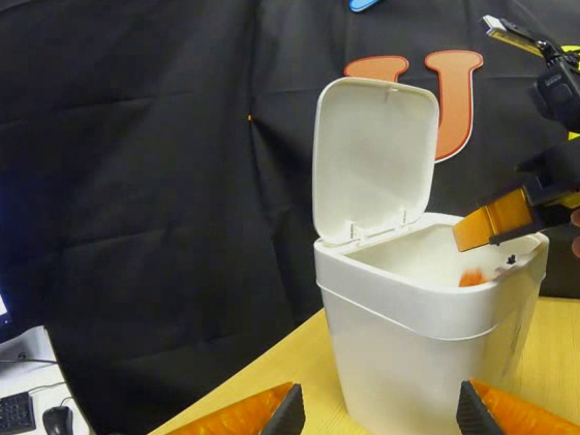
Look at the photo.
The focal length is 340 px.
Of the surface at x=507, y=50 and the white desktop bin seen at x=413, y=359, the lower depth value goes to the white desktop bin seen at x=413, y=359.
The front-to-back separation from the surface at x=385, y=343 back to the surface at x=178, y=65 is 0.47 m.
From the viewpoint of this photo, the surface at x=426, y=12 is 0.57 m away.
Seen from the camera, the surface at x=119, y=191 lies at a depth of 0.71 m.
